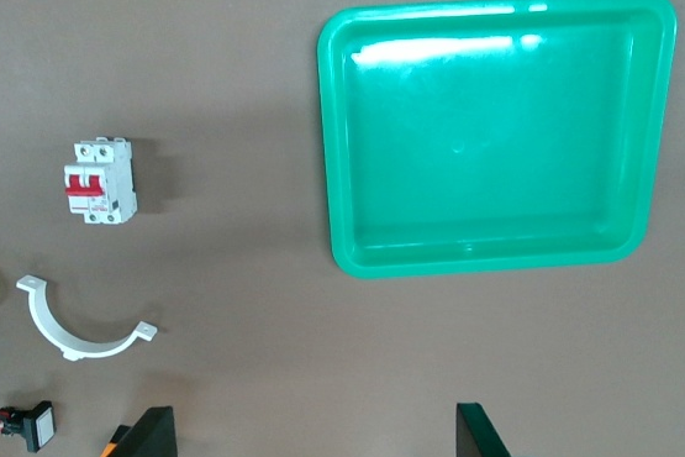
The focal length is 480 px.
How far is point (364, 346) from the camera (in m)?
0.566
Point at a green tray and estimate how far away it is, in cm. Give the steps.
Pixel: (493, 140)
Edges: (325, 145), (661, 124)
Size in the image = √((661 − 325)² + (145 − 124)²) = 337 px
True size ≈ 33.4 cm
Depth = focal length × true size / size in the image = 480 × 33.4 / 337 = 47.6 cm
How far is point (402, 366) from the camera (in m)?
0.576
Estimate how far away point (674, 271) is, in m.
0.546
